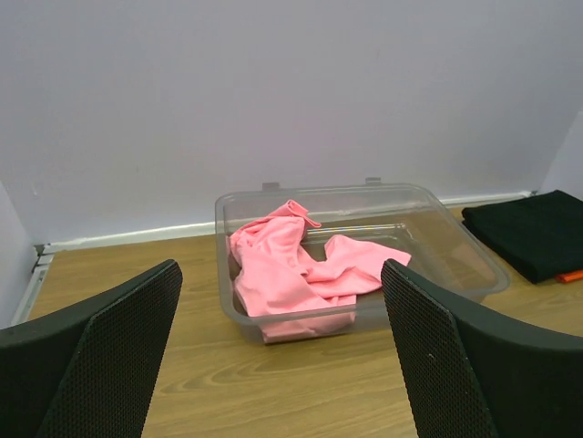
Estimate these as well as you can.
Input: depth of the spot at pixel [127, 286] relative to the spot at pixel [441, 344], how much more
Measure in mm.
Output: It's 21 millimetres deeper.
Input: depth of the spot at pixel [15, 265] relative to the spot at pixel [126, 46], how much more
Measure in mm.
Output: It's 83 millimetres deeper.
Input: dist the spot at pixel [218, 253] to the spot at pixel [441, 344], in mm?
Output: Estimated: 471 millimetres.
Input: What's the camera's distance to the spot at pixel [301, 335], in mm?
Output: I'd estimate 499 millimetres.
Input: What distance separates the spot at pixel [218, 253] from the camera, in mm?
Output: It's about 536 millimetres away.
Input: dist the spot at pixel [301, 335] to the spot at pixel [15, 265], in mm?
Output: I get 487 millimetres.
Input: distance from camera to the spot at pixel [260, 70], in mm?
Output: Around 569 millimetres.
